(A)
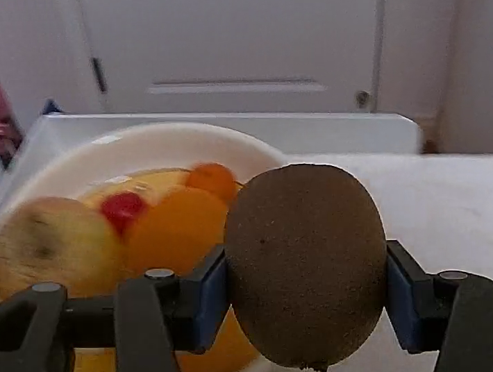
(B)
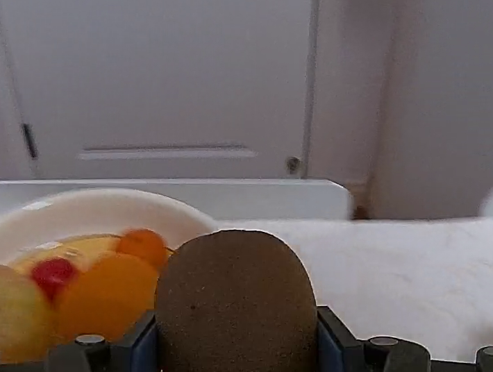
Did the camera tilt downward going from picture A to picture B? no
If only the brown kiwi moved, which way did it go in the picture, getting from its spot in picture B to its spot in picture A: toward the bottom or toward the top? toward the top
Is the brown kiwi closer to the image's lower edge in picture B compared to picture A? yes
